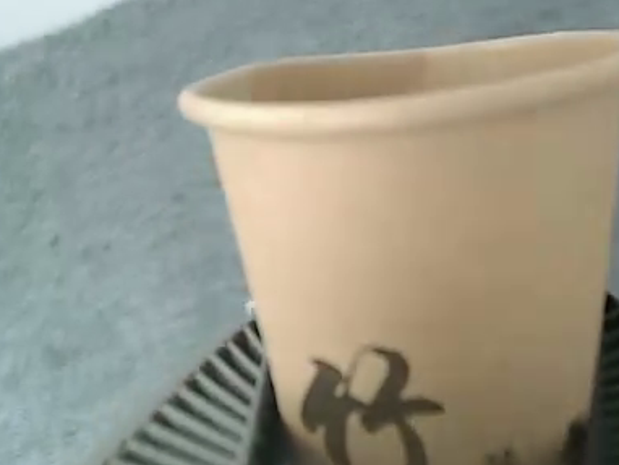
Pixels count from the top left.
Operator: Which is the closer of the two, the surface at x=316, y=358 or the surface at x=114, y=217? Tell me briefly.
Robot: The surface at x=316, y=358 is in front.
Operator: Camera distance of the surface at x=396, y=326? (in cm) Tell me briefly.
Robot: About 8 centimetres from the camera.
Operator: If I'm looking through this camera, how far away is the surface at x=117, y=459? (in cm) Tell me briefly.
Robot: Estimated at 9 centimetres.
